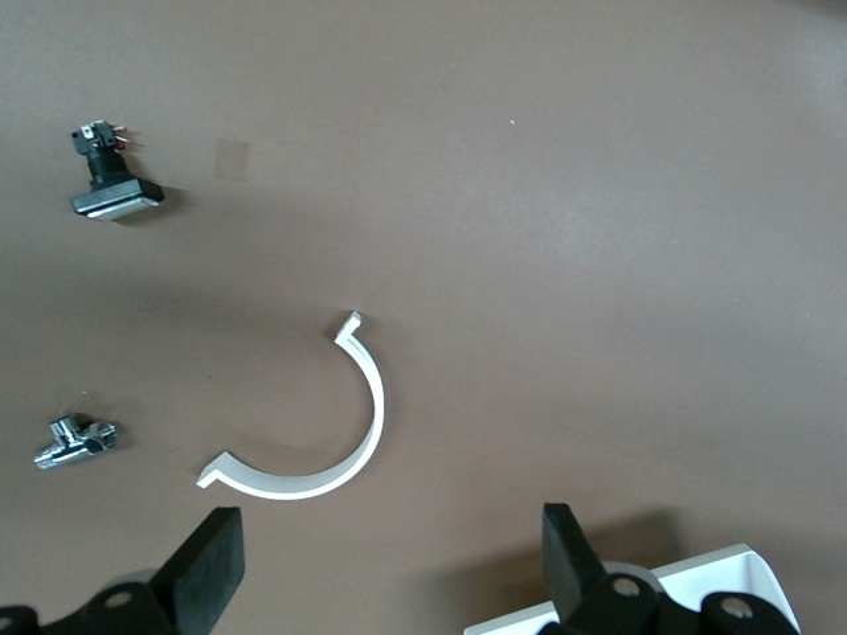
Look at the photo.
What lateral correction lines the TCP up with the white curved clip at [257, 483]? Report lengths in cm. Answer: 13.6 cm left
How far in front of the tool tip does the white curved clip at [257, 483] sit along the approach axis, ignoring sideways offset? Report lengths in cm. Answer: 26.5 cm
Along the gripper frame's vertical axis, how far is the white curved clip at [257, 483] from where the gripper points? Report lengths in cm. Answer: 9.9 cm down
